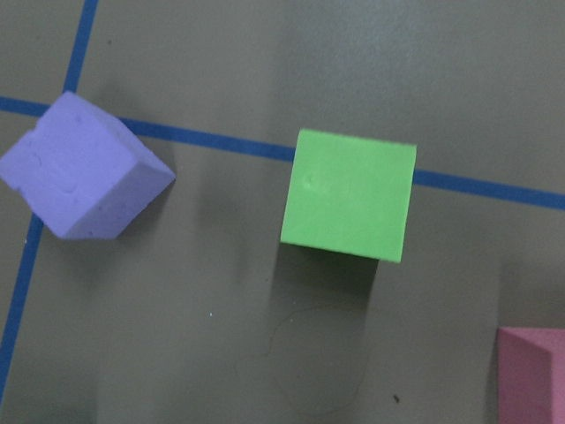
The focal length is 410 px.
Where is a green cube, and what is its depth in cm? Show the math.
Position in the image: (348, 200)
Edge pixels: (291, 184), (407, 204)
Apparent size = √((407 - 291)² + (204 - 184)²) = 118 px
True size ≈ 5.9 cm
Depth = focal length · true size / apparent size = 410 · 5.9 / 118 = 20.5 cm
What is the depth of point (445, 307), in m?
0.25
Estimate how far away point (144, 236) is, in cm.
27.2
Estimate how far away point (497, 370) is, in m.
0.25
